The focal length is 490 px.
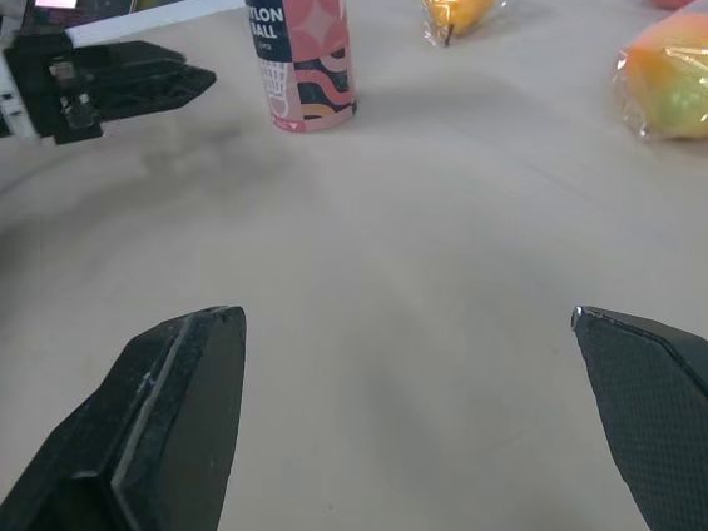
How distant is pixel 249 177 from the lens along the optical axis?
31.2 centimetres

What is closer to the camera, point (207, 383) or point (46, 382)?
point (207, 383)

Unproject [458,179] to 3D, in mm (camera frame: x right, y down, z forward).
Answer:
(60, -49, 285)

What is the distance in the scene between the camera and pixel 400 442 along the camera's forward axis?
0.159 meters

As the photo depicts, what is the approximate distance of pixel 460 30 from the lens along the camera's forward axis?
47.0cm

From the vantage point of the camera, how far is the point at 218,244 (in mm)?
262

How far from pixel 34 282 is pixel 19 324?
3.2cm

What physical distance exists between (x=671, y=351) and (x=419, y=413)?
0.348 feet

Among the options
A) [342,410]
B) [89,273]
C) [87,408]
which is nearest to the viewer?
[87,408]

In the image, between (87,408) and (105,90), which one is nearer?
(87,408)

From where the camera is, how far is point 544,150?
299mm

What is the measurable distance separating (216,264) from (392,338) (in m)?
0.104

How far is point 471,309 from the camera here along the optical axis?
20.3cm

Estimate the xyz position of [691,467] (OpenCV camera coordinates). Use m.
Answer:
(0.047, 0.028, 0.065)

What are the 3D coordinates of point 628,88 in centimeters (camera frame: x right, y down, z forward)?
(18.7, -12.1, 33.1)

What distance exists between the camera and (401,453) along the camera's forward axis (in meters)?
0.156

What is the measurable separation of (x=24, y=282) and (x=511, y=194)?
263mm

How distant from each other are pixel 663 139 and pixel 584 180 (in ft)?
0.233

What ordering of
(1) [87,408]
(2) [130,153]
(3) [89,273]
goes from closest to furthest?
(1) [87,408] → (3) [89,273] → (2) [130,153]

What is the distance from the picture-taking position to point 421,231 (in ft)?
0.819

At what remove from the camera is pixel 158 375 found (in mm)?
66

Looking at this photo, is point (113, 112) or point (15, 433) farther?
point (113, 112)

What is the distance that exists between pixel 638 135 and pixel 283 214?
8.76 inches
